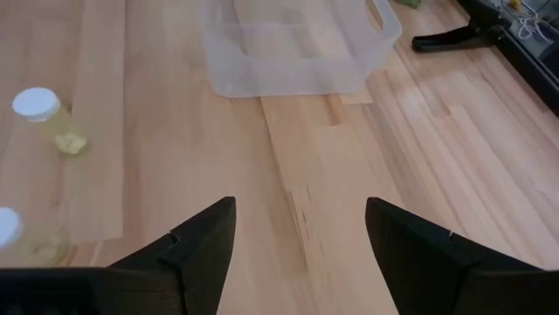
how far is the white-capped medicine bottle seen at (36,104) away from the gripper tips
Answer: around 8.4 inches
